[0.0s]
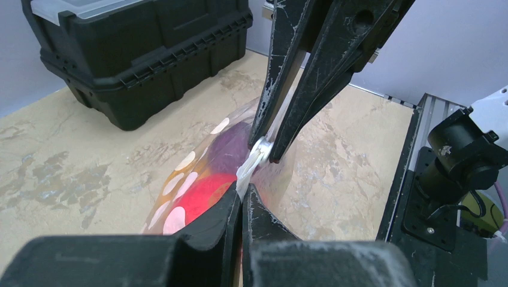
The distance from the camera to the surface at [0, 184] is 40.6 centimeters.
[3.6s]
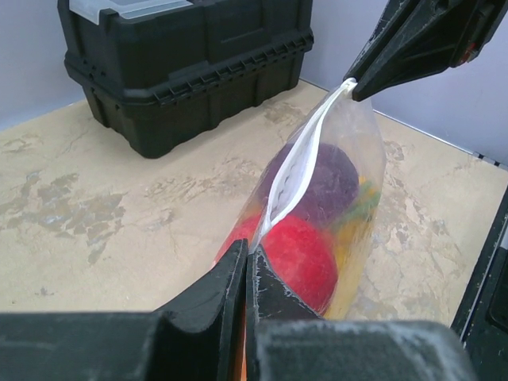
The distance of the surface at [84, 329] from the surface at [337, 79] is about 82.9 centimeters.
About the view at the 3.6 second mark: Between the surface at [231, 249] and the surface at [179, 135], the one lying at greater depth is the surface at [179, 135].
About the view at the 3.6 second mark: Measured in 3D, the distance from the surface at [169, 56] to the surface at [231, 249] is 40.4 centimeters.
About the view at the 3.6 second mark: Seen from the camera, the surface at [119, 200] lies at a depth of 48.4 centimeters.
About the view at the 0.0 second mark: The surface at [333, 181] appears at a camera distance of 44.6 centimeters.
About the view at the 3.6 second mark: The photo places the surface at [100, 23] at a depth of 42.3 centimeters.
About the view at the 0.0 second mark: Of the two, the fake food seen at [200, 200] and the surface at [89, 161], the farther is the surface at [89, 161].
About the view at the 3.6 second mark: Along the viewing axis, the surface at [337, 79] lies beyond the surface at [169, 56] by 32.5 centimeters.
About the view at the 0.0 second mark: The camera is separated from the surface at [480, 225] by 39.4 centimeters.
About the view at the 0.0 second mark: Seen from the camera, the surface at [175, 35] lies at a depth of 47.4 centimeters.
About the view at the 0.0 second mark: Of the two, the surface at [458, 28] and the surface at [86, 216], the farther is the surface at [458, 28].
